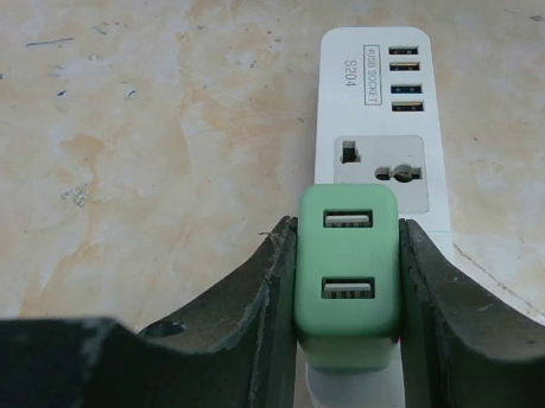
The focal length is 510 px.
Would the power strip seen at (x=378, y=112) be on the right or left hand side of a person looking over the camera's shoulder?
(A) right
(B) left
(A) right
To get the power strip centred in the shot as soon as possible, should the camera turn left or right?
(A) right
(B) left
(A) right
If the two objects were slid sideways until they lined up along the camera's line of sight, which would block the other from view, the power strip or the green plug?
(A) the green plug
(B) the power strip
(A) the green plug
